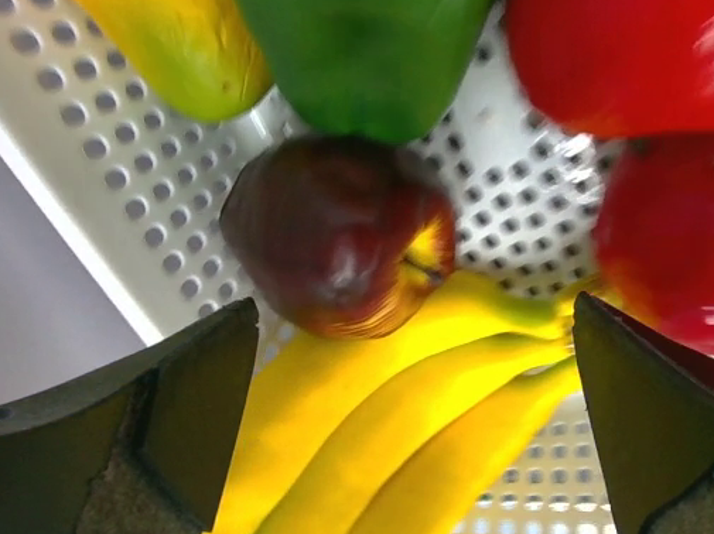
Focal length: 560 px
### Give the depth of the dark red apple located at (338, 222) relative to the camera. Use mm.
173 mm

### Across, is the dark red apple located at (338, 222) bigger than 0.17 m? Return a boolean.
False

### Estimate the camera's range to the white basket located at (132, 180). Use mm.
191 mm

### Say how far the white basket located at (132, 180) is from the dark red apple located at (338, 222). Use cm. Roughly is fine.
8 cm

